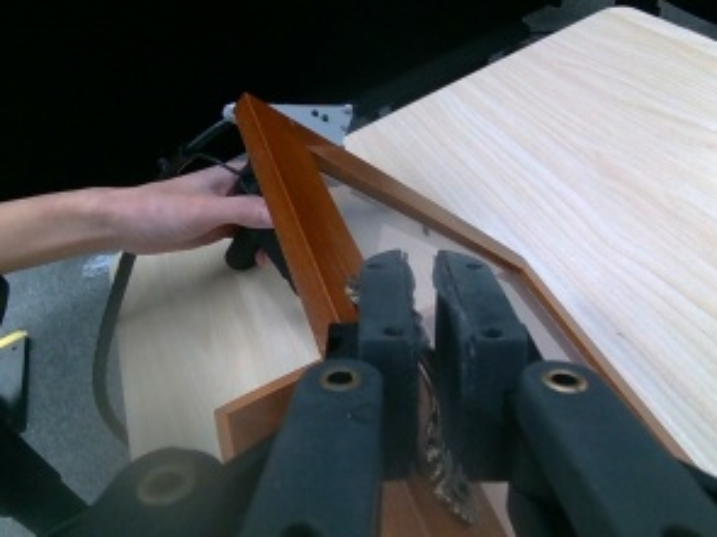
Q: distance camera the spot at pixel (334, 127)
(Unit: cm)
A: 38.9
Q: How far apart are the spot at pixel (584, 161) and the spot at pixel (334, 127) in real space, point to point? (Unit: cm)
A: 20.8
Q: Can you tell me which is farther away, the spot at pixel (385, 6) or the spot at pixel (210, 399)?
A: spot at pixel (385, 6)
